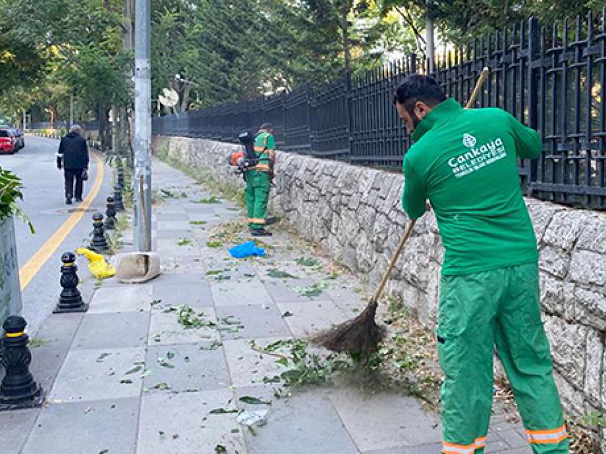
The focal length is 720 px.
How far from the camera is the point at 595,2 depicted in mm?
6537

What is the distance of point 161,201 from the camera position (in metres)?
16.5

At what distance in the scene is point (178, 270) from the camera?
8.94m

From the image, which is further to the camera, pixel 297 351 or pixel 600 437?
pixel 297 351

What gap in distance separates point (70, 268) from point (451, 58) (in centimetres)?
412

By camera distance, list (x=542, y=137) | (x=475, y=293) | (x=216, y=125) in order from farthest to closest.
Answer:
1. (x=216, y=125)
2. (x=542, y=137)
3. (x=475, y=293)

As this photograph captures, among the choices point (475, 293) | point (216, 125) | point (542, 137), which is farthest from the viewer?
point (216, 125)

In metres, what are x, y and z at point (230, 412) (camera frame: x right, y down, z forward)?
(-0.47, 1.19, 4.58)

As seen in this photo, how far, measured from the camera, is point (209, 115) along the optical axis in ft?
81.0

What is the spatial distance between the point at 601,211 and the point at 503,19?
7.18 m

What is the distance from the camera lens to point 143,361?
551 cm

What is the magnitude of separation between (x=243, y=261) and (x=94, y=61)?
10576 millimetres

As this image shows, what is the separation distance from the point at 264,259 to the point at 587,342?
6.06 metres

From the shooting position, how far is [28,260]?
384 inches

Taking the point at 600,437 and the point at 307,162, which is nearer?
the point at 600,437

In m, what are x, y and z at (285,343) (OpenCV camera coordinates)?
(-0.15, 0.97, 5.92)

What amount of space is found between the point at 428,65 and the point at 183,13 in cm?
2458

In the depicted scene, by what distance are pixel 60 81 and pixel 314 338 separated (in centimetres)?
1897

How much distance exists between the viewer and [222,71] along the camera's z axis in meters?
34.9

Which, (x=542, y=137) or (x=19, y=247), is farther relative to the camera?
(x=19, y=247)

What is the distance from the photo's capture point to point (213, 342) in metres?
6.01

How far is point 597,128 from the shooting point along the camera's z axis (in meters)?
4.37

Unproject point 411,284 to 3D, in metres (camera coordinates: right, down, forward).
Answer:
(0.97, 0.52, 6.47)
